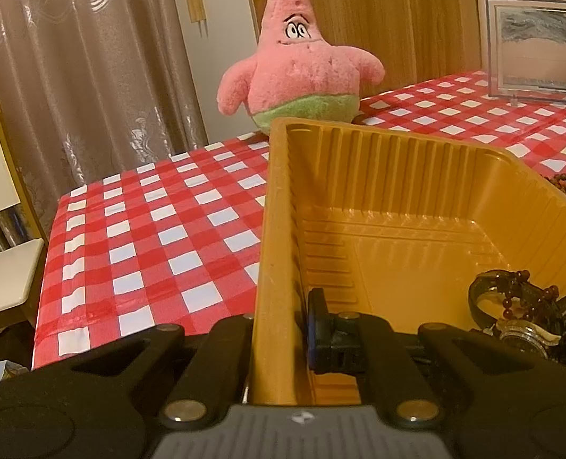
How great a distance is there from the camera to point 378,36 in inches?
25.27

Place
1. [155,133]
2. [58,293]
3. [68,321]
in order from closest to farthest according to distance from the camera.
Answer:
[68,321] < [58,293] < [155,133]

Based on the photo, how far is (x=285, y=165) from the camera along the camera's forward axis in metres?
0.216

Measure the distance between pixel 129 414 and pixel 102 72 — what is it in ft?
4.730

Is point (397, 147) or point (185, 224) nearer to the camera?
point (397, 147)

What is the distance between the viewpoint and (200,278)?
0.325m

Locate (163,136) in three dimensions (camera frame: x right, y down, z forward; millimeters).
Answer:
(-440, -336, 1378)

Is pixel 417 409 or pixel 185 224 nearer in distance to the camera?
pixel 417 409

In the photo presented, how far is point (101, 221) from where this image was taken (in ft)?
1.454

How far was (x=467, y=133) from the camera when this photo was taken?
0.483 metres

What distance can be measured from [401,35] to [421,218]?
502mm

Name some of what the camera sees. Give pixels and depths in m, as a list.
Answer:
- yellow plastic tray (419, 178): 0.315 m
- watch (533, 316): 0.175 m

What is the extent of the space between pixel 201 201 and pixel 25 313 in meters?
0.860

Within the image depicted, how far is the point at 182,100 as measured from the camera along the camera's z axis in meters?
1.355

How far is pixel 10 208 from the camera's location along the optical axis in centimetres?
121.4

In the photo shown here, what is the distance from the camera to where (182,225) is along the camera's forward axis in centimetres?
40.4

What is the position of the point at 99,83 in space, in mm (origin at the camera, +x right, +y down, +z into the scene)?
(-663, -511, 1241)
